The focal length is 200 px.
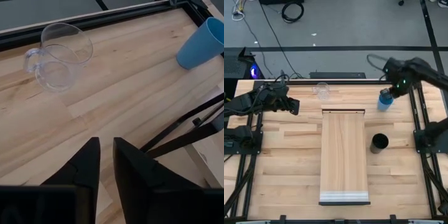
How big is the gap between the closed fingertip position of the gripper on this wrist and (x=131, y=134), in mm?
252

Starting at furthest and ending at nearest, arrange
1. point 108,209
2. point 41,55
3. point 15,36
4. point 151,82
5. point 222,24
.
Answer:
point 222,24
point 151,82
point 15,36
point 108,209
point 41,55

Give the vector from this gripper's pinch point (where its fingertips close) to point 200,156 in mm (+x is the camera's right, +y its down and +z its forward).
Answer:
(88, 23, 95)

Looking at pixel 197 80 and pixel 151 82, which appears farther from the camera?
pixel 197 80

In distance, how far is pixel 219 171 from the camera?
208mm

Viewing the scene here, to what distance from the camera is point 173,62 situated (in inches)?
19.73

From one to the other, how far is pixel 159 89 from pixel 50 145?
10.27 inches

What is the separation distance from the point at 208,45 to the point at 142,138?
0.251m

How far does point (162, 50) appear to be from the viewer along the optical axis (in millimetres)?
504

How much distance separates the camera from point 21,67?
0.313 meters

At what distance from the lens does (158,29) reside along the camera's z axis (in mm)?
533

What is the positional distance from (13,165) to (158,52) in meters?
0.400

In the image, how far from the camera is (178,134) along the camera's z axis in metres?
0.408

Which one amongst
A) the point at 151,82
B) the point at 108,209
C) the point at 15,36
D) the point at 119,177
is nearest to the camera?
the point at 119,177

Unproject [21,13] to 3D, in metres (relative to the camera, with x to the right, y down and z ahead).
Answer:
(-0.659, -0.716, 1.404)

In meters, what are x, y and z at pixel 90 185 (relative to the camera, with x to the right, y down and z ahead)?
(-0.006, 0.022, 0.060)

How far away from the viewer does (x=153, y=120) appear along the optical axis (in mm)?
395

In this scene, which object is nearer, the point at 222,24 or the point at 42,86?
the point at 42,86

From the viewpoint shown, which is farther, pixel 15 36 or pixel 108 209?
pixel 15 36

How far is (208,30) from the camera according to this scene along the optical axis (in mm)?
433

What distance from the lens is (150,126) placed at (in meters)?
0.385

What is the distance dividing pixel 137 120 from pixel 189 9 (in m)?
0.465

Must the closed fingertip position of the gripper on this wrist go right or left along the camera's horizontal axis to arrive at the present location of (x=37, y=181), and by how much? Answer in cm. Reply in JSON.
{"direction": "left", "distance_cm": 9.7}

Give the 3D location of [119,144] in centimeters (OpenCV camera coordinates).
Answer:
(0.3, 1.5, 9.6)

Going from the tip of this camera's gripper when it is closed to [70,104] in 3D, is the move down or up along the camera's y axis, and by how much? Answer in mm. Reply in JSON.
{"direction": "up", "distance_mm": 32}

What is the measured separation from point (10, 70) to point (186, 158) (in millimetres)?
349

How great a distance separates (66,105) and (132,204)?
0.861 ft
